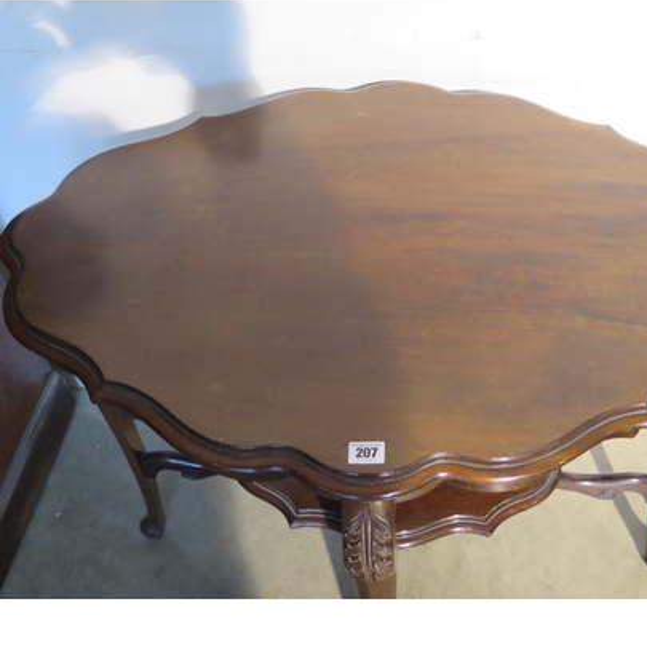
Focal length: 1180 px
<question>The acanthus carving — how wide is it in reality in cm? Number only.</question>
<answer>5</answer>
